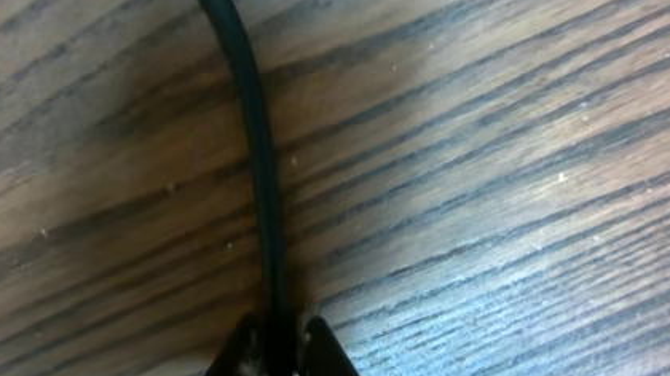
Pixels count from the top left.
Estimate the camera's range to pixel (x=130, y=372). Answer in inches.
About 3.8 inches
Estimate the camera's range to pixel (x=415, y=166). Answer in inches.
About 3.6 inches
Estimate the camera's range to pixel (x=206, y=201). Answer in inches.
About 3.5 inches
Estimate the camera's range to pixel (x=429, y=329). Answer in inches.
About 3.9 inches
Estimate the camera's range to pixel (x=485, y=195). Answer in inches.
About 3.7 inches
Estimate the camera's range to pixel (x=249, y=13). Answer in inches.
About 3.2 inches
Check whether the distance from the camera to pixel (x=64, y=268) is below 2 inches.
No
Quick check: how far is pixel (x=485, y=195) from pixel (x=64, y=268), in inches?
About 3.0 inches
